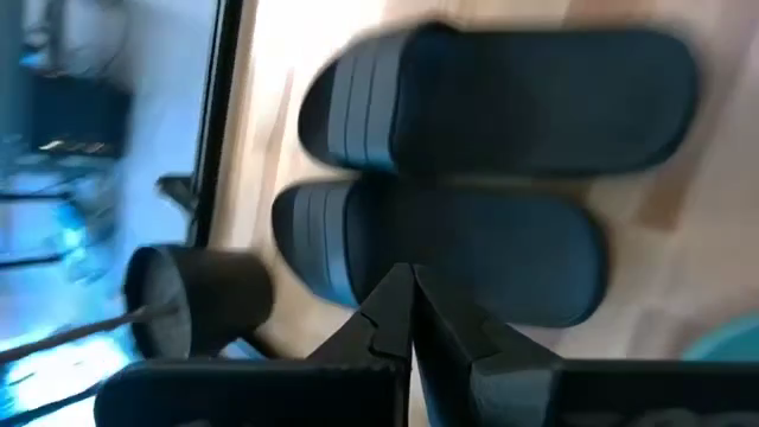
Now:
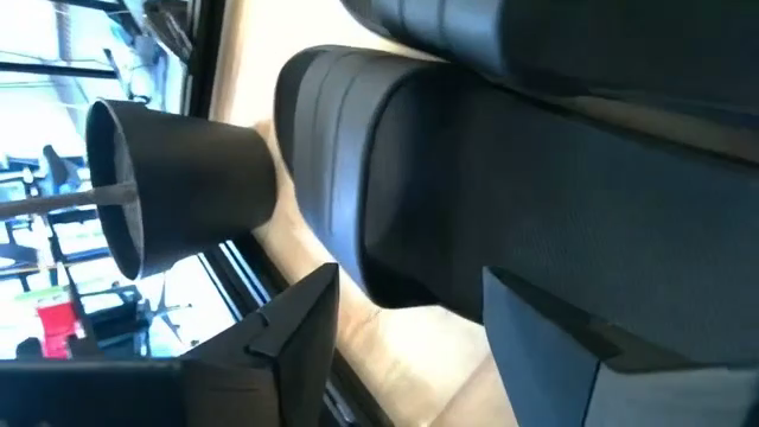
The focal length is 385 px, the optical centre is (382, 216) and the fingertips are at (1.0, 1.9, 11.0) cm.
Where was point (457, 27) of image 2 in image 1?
[375, 158]
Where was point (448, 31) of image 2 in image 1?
[372, 161]
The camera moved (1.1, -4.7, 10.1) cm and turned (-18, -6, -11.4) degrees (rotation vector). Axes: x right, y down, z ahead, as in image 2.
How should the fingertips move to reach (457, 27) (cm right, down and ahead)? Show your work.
In image 1: (375, 158)
Lens distortion: small, but there's too little parallax to triangulate reliably
Estimated depth ≈ 10.9 cm
Right of the camera = (x − centre x) × depth / focal length = (457 − 382) × 10.9 / 385 = 2.1 cm
Down from the camera = (y − centre y) × depth / focal length = (27 − 216) × 10.9 / 385 = -5.4 cm
From the fingertips = (right, down, depth) − fingertips = (2.1, -5.4, 10.9) − (1.0, 1.9, 11.0) = (1.1, -7.3, -0.1) cm
If I closed now, would that point be between the fingertips? no
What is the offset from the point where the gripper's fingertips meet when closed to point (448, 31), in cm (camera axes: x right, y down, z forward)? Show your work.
In image 1: (372, 161)
Lens distortion: small
Corrected for the turn = (372, 161) rotated by (18, 6, 11.4) degrees = (439, 31)
Disparity in x = 439 − 448 = -9 px, too small to triangulate
Estimated depth ≈ 11.2 cm
Right of the camera = (x − centre x) × depth / focal length = (448 − 382) × 11.2 / 385 = 1.9 cm
Down from the camera = (y − centre y) × depth / focal length = (31 − 216) × 11.2 / 385 = -5.4 cm
From the fingertips = (right, down, depth) − fingertips = (1.9, -5.4, 11.2) − (1.0, 1.9, 11.0) = (0.9, -7.3, 0.2) cm
If I closed now, would that point be between the fingertips? no
